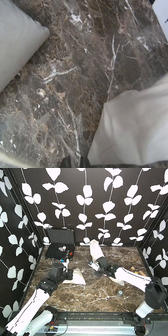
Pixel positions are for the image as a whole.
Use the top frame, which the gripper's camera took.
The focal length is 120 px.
How much is the distance from pixel column 34, row 67 to pixel column 33, row 124? Measure in mm. Use a full sentence.
The real-world distance between pixel column 34, row 67 and pixel column 33, row 124 is approximately 92 mm.
What's the camera's distance to pixel column 34, row 67? Measure in mm. Use a full sentence.
The image puts pixel column 34, row 67 at a depth of 207 mm.
Please determine whether pixel column 84, row 128 is closer to the camera than pixel column 167, row 41. (Y/N)
Y.
the depth at pixel column 33, row 124? Measure in mm. Use a full sentence.
The camera's distance to pixel column 33, row 124 comes out to 189 mm.
